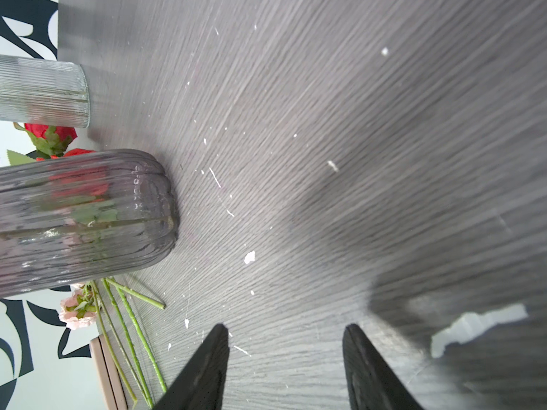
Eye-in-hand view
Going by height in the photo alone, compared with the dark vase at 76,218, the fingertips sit lower.
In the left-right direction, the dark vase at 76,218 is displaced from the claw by 15 cm to the left.
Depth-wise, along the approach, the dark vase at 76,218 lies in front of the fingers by 8 cm.
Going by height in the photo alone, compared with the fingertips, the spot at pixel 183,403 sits lower.
